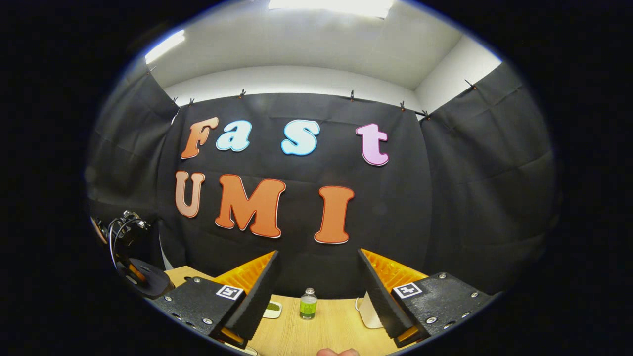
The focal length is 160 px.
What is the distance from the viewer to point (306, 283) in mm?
614

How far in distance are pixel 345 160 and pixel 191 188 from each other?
86.9 cm

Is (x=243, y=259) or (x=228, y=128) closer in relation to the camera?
(x=243, y=259)

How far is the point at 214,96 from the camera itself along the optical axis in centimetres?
126.9

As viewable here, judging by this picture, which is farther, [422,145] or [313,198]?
[422,145]

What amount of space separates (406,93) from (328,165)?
2.13 m

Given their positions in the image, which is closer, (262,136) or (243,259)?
(243,259)

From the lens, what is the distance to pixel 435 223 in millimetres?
664

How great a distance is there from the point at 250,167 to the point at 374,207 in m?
0.65

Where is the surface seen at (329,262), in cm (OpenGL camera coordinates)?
(5.5, -42.7, -64.9)

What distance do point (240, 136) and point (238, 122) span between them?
0.12 metres

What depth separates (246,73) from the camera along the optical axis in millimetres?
1406

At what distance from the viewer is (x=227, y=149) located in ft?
2.45

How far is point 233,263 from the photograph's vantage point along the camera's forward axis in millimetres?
620

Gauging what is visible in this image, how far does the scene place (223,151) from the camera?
744 mm

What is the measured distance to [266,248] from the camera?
25.90 inches

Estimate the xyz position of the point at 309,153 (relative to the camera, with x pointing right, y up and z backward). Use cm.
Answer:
(-4.4, 16.7, -80.0)

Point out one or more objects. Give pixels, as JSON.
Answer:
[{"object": "bottle", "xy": [308, 303]}, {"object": "table", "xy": [326, 329]}]
